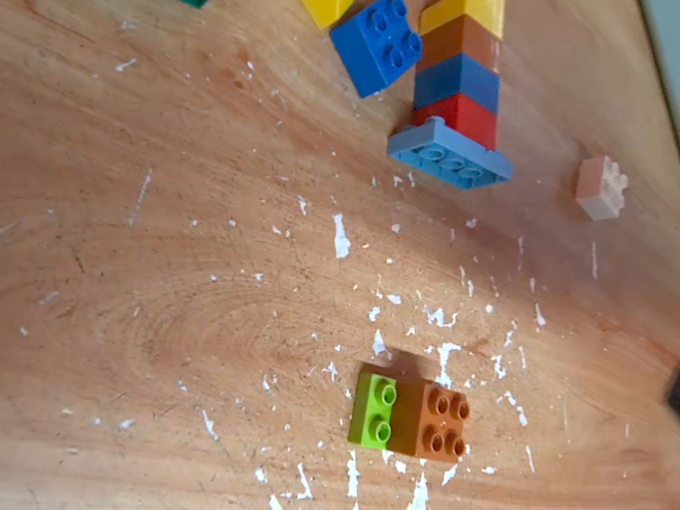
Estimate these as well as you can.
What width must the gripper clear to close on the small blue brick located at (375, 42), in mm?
The real width of the small blue brick located at (375, 42) is roughly 35mm.

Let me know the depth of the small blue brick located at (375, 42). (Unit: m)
The small blue brick located at (375, 42) is at a depth of 0.246m.

